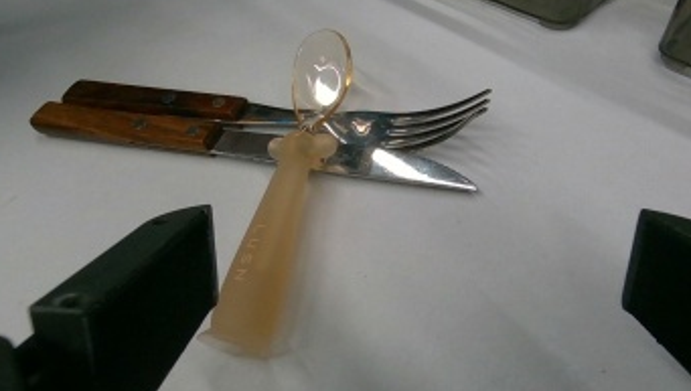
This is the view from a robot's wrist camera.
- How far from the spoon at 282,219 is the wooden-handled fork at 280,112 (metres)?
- About 0.062 m apart.
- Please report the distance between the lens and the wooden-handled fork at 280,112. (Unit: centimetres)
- Estimated at 18.9 cm.
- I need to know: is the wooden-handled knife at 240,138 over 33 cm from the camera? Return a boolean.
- False
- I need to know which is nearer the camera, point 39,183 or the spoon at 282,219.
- The spoon at 282,219 is the nearer one.
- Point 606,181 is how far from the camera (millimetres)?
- That's 145 mm.
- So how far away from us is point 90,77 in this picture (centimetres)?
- Roughly 24.6 cm from the viewpoint.
